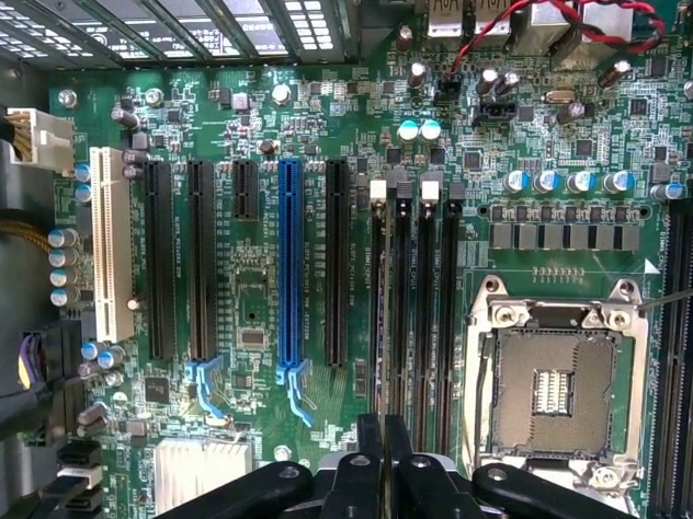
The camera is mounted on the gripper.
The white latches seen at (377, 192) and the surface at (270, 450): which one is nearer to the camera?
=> The white latches seen at (377, 192) is closer.
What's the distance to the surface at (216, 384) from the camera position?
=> Roughly 20.4 centimetres.
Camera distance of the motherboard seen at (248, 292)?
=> 20.0 centimetres.
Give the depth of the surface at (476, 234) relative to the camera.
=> The depth is 18.8 centimetres.
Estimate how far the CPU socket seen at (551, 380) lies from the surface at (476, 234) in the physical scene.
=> Roughly 7.3 centimetres in a straight line.
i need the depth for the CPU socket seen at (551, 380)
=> It's 18.9 centimetres away.
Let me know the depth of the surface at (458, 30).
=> That's 16.8 centimetres.
